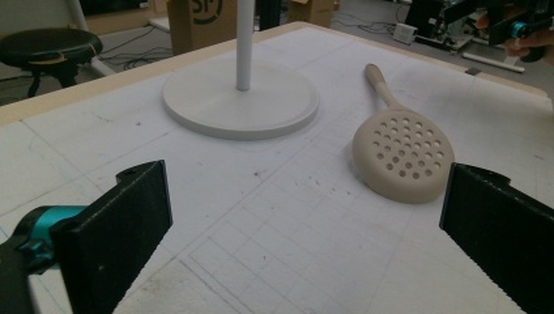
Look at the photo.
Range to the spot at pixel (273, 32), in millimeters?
That's 668 mm.
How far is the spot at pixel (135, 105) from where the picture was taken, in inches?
Estimated at 13.8 in.
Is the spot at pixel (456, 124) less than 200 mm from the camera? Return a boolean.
false
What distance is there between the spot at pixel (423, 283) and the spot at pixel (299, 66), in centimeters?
39.1 cm
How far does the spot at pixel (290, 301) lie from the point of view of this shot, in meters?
Its depth is about 0.185 m.
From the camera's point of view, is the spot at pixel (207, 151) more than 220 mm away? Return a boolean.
true
